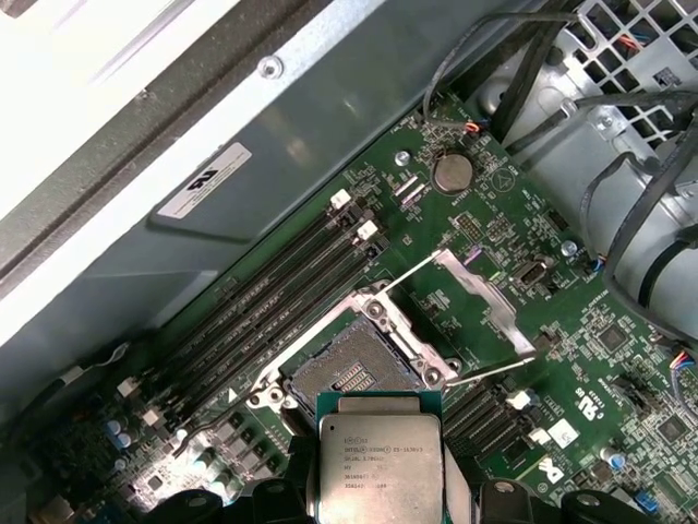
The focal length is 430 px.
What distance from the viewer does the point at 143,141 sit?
0.279 ft

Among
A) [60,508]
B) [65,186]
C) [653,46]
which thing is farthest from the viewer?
[60,508]

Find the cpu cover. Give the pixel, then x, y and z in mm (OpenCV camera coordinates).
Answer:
(493, 300), at (77, 18, 230)

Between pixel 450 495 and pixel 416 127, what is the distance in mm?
177

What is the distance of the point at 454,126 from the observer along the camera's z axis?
0.23 m

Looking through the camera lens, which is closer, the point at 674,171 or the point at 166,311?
the point at 674,171

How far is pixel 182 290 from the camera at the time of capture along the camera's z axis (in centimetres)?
22.8

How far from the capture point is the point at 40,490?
8.45 inches

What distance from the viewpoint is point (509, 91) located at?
23.7 cm

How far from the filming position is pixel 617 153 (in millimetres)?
242

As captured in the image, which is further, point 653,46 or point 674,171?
point 653,46

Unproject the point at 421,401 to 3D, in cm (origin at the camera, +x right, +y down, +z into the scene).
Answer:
(2.5, 4.6, 15.0)

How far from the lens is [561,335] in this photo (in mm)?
230

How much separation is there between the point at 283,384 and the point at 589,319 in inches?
6.63

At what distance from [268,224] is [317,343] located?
69 mm

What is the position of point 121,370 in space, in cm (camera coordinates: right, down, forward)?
(-12.7, 5.7, 23.8)

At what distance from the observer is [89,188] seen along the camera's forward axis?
0.09 metres
